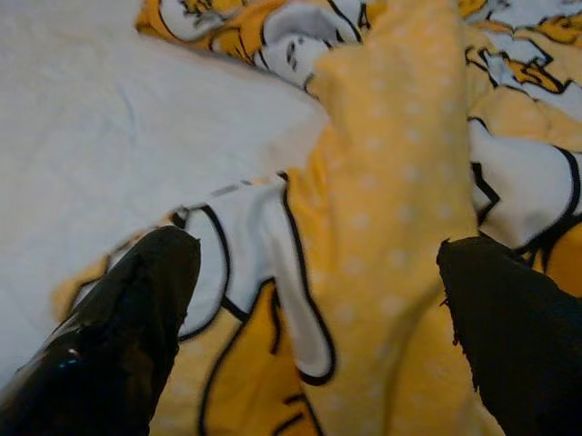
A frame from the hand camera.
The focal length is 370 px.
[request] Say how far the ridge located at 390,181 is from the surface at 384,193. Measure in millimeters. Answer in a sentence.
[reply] The ridge located at 390,181 and the surface at 384,193 sit about 9mm from each other.
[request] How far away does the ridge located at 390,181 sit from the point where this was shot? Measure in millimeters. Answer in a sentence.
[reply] From the lens, the ridge located at 390,181 is about 216mm away.
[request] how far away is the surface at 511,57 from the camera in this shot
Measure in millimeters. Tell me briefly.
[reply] The surface at 511,57 sits 404mm from the camera.
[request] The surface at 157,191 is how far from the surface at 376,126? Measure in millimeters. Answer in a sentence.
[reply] A string stretched from the surface at 376,126 to the surface at 157,191 would measure 199mm.
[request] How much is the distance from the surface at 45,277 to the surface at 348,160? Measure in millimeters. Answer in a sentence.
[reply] In the real scene, the surface at 45,277 and the surface at 348,160 are separated by 242mm, point to point.
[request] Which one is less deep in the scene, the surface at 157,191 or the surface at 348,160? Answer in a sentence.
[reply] Comparing how far the surface at 157,191 and the surface at 348,160 are from the camera, the nearer is the surface at 348,160.
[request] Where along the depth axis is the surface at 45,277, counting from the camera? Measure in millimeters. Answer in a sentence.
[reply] Along the camera's viewing axis, the surface at 45,277 is 278mm out.
